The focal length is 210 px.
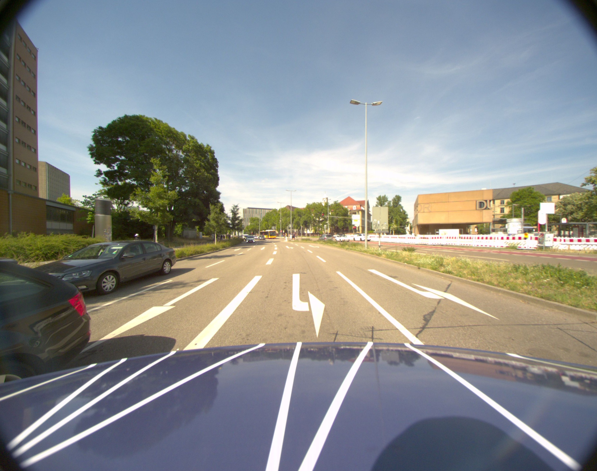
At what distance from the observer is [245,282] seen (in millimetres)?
7404

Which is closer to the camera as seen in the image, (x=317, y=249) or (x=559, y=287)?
(x=559, y=287)

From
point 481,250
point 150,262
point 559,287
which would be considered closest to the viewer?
point 559,287

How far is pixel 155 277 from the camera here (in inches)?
345

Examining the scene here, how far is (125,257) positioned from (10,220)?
1935cm

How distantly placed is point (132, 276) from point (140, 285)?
3.18 feet

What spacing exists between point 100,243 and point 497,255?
1094 inches

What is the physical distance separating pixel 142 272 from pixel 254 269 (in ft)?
14.5

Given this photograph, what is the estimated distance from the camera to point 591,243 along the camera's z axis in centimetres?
1452

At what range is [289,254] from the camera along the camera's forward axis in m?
17.2

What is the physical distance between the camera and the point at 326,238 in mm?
37184

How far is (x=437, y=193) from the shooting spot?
106ft

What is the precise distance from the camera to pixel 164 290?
6.68 meters

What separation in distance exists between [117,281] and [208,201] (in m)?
32.6

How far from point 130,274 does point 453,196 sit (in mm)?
38445

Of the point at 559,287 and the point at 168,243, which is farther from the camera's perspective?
the point at 168,243

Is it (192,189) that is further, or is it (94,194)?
(192,189)

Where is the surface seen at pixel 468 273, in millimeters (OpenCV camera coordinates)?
(5908, 1259, 7331)

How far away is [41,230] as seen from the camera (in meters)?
19.8

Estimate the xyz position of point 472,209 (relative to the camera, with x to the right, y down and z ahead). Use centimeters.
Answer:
(2512, -412, 3054)

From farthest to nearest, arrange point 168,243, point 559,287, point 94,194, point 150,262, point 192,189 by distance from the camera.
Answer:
point 192,189
point 168,243
point 94,194
point 150,262
point 559,287

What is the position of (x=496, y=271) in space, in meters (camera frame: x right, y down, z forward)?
(6.95, 1.18, 7.38)

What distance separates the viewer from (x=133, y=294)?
6.21 meters
